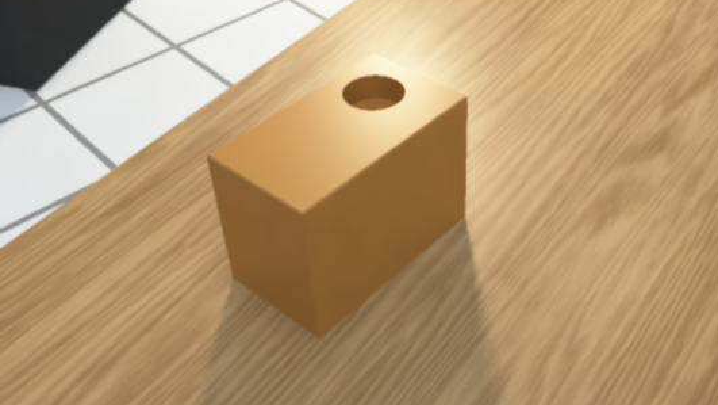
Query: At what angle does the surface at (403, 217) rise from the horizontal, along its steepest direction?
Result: ~90°
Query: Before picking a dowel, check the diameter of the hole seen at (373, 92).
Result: ~1.9 cm
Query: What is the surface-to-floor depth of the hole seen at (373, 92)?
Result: ~0.9 cm
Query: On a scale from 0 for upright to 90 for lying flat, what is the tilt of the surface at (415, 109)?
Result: ~90°
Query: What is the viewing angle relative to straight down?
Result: ~49°
